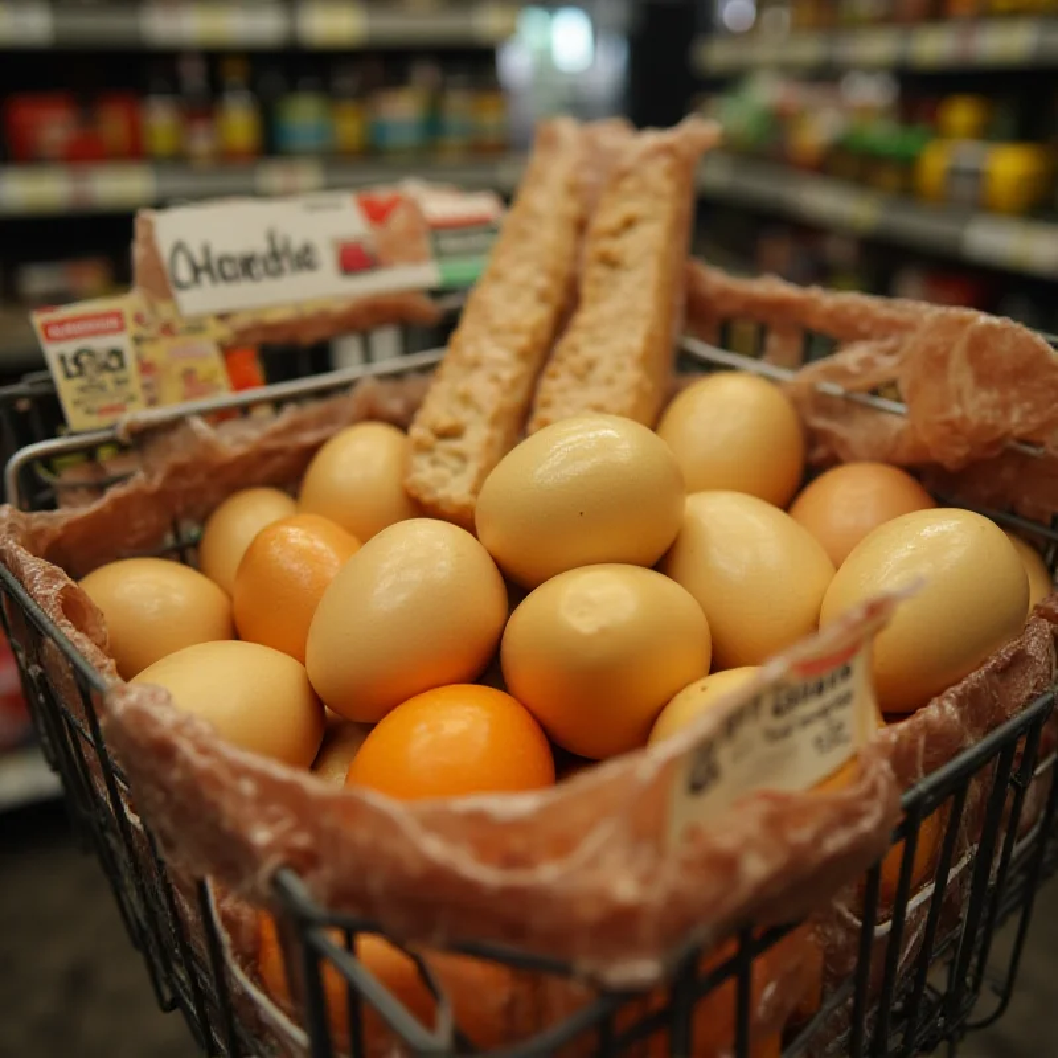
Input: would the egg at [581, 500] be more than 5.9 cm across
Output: No
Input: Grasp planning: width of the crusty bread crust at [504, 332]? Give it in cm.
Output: 3.2
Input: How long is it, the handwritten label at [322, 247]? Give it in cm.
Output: 12.7
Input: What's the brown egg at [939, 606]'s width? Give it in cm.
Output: 4.7
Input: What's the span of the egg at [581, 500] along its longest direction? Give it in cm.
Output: 5.8
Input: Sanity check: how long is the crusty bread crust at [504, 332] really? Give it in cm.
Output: 14.4
